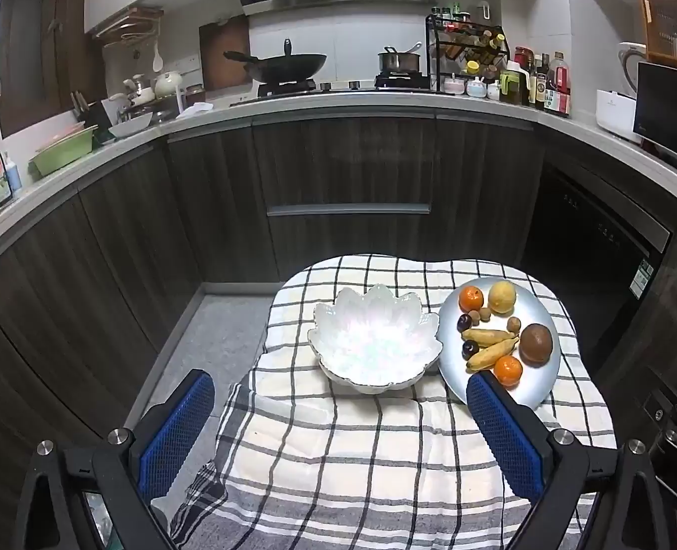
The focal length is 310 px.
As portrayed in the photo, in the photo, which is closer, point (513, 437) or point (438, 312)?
point (513, 437)

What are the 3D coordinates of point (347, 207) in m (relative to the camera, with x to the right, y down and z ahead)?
(0.031, -0.239, 1.062)

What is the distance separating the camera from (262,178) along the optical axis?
101.5 cm

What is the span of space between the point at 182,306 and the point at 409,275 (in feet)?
3.187

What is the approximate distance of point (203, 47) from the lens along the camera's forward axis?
1.123m

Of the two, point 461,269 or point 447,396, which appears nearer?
point 447,396

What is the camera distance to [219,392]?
96.3cm

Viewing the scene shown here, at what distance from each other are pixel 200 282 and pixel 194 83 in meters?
1.052

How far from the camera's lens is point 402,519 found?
25.7cm

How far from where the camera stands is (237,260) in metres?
1.235

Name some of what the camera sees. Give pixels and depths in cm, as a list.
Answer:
- white petal-shaped bowl (375, 341): 48.6 cm
- pale blue plate (536, 304): 49.5 cm

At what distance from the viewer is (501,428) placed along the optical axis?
77mm

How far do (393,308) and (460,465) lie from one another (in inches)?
10.89

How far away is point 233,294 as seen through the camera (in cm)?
137.6

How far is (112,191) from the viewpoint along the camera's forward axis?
721 millimetres

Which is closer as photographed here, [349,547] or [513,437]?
[513,437]

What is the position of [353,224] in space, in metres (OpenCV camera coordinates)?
(0.053, -0.184, 1.097)

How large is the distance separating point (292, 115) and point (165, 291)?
785 mm
